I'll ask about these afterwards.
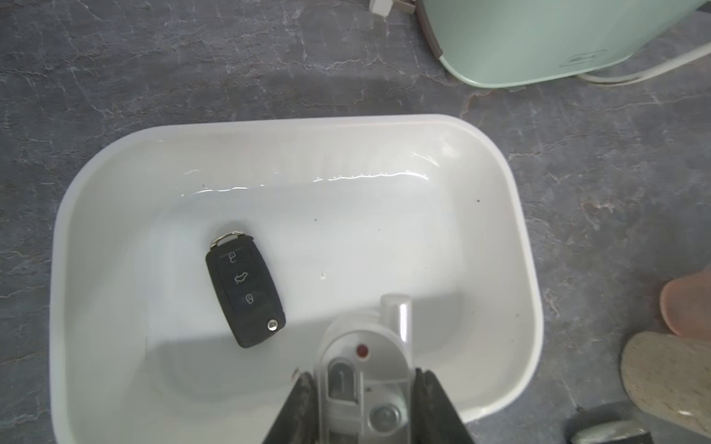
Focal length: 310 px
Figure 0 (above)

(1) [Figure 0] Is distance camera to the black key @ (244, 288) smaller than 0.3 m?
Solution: yep
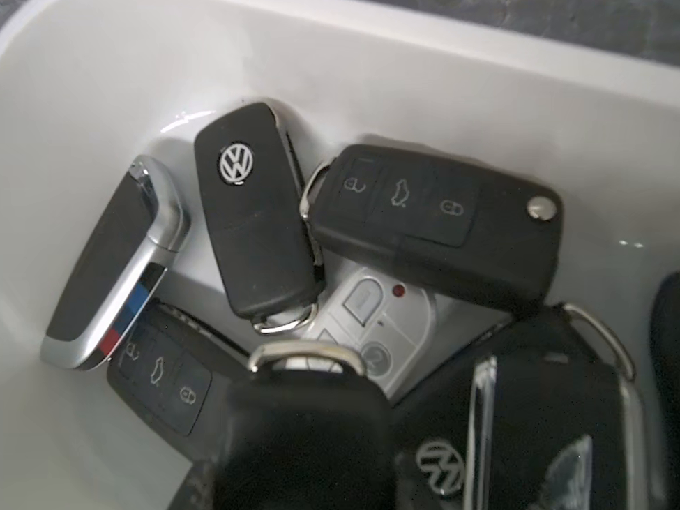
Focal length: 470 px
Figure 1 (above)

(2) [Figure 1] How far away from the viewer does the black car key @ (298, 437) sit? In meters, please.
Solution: About 0.086 m from the camera.
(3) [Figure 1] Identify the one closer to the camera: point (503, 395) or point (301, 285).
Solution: Looks like point (503, 395).
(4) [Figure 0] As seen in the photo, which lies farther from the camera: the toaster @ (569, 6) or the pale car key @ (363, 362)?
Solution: The toaster, it's more distant.
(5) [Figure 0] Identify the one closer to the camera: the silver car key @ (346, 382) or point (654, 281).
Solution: The silver car key @ (346, 382) is nearer the lens.
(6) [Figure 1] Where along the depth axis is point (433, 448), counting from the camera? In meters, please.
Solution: It's about 0.127 m away.
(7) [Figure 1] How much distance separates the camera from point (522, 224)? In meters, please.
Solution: The depth is 0.123 m.
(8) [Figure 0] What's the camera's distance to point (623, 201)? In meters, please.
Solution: 0.287 m or so.
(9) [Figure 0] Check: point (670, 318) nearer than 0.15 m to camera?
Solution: nope
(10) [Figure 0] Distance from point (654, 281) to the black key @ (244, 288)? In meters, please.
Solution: roughly 0.360 m
